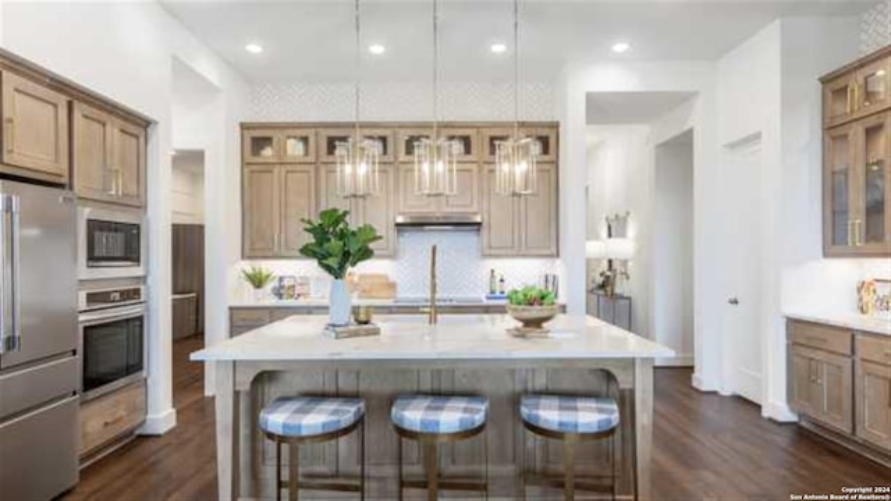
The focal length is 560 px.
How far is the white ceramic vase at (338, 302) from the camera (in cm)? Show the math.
Opposite edges: (339, 278), (339, 326)
Real span ≈ 26.4 cm
Span in the image = 326 − 278 = 48 px
Depth = focal length × real span / span in the image = 560 × 26.4 / 48 = 308.0 cm
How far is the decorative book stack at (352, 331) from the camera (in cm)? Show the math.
Opposite edges: (326, 332), (380, 328)
Real span ≈ 29.4 cm
Span in the image = √((380 − 326)² + (332 − 328)²) = 54 px
Depth = focal length × real span / span in the image = 560 × 29.4 / 54 = 304.9 cm
